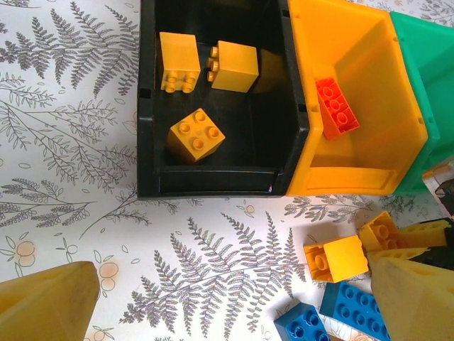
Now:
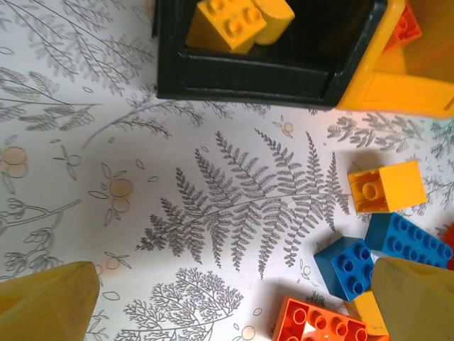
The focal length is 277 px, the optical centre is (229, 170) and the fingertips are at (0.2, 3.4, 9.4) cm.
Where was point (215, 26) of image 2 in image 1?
[183, 143]
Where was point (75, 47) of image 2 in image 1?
[77, 157]
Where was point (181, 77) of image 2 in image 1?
[155, 186]
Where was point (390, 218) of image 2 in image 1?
[339, 286]
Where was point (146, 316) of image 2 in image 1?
out of view
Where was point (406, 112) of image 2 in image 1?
[347, 193]
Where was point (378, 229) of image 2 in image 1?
[331, 295]
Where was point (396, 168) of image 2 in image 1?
[338, 243]
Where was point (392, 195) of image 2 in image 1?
[336, 267]
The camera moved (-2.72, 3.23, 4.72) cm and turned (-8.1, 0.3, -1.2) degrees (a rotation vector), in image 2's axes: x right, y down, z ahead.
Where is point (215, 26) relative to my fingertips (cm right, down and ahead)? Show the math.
In image 1: (183, 143)
Lens distortion: small
Corrected for the turn = (183, 143) rotated by (8.1, -0.3, 1.2) degrees = (181, 102)
Shift in y = 102 - 26 = 76 px
Pixels from centre = 102 - 170 = -68 px
Depth = (focal length * move down - pixels from centre * move ahead) / shift = (277 * 3.23 - (-68) * 4.72) / 76 = (894.71 - (-320.96)) / 76 = 1215.67 / 76 = 16.0 cm
Right of the camera = (x - centre x) * depth / focal length = (215 - 229) * 16.0 / 277 = -0.8 cm
Down from the camera = (y - centre y) * depth / focal length = (26 - 170) * 16.0 / 277 = -8.3 cm
Offset = (right, down, depth) - fingertips = (-0.8, -8.3, 16.0) - (0.2, 3.4, 9.4) = (-1.0, -11.7, 6.6) cm
Between the fingers? no
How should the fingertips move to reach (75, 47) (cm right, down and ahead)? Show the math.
In image 1: (77, 157)
Lens distortion: small
Corrected for the turn = (77, 157) rotated by (8.1, -0.3, 1.2) degrees = (73, 114)
Shift in y = 114 - 47 = 67 px
Pixels from centre = 114 - 170 = -56 px
Depth = (focal length * move down - pixels from centre * move ahead) / shift = (277 * 3.23 - (-56) * 4.72) / 67 = (894.71 - (-264.32)) / 67 = 1159.03 / 67 = 17.3 cm
Right of the camera = (x - centre x) * depth / focal length = (75 - 229) * 17.3 / 277 = -9.6 cm
Down from the camera = (y - centre y) * depth / focal length = (47 - 170) * 17.3 / 277 = -7.7 cm
Offset = (right, down, depth) - fingertips = (-9.6, -7.7, 17.3) - (0.2, 3.4, 9.4) = (-9.8, -11.1, 7.9) cm
Between the fingers? no
